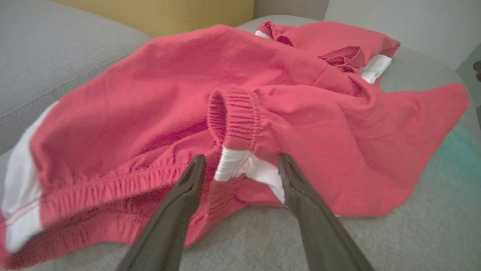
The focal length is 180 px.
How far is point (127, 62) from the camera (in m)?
0.13
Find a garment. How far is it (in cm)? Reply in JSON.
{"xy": [223, 94], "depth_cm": 10.0}
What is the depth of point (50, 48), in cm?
34.6
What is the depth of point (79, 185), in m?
0.10
